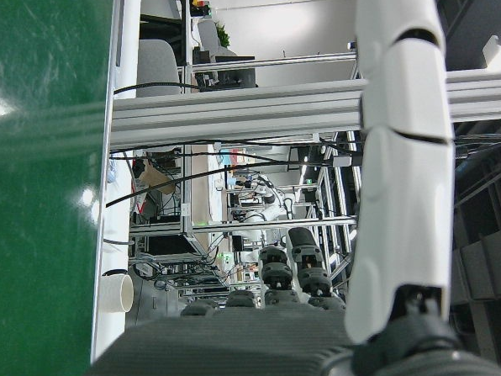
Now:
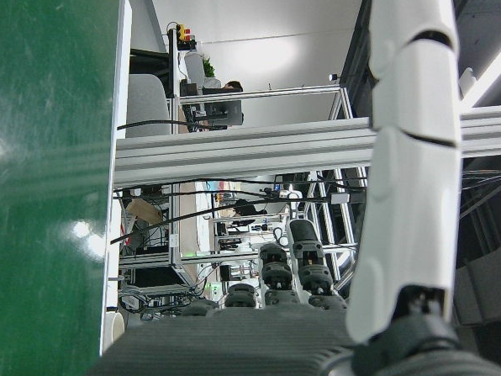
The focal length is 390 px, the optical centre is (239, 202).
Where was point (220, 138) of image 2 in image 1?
[225, 98]
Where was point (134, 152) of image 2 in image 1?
[138, 112]
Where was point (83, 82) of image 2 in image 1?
[78, 32]
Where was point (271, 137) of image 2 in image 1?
[276, 98]
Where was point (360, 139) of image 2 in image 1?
hidden
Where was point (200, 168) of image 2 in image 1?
[203, 129]
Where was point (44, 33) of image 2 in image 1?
out of view
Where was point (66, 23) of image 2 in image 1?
out of view
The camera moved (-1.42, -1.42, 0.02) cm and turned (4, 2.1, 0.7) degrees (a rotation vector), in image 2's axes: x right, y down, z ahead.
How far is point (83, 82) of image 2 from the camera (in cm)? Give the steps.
Same point in image 1: (78, 32)
Lens distortion: small
Corrected for the turn = (78, 32) rotated by (-4, -2.1, -0.7) degrees = (64, 63)
Shift in x = 64 - 83 = -19 px
Pixels from centre = 64 - 239 = -175 px
Depth = (focal length · move right - pixels from centre · move ahead) / shift = (390 · (-1.42) - (-175) · 0.02) / (-19) = (-553.8 - (-3.5)) / (-19) = -550.3 / (-19) = 29.0 cm
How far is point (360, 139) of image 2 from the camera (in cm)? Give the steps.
Same point in image 1: hidden, so can't triangulate
Depth ≈ 51.7 cm
